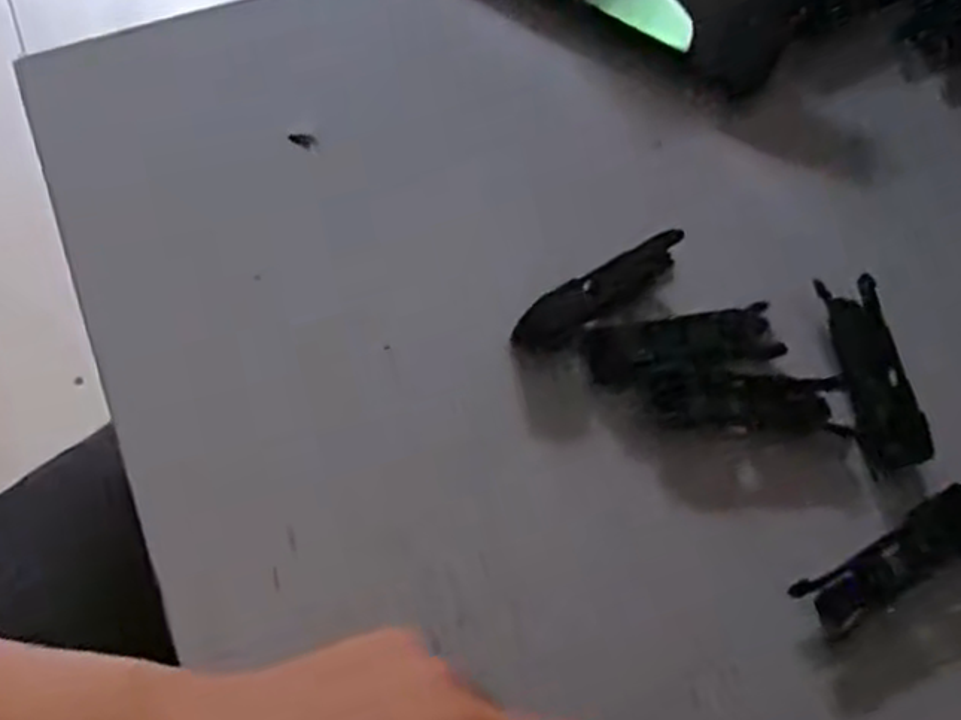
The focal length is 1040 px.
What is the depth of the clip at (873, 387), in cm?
34.8
